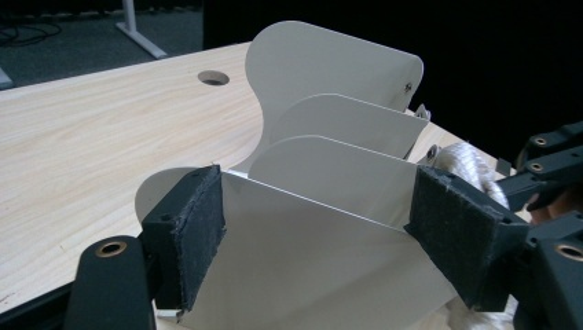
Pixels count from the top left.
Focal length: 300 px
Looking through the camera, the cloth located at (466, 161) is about 14.3 centimetres away.
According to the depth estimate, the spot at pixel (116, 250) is 6.4 centimetres from the camera.
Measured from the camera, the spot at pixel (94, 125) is 34.3 centimetres away.
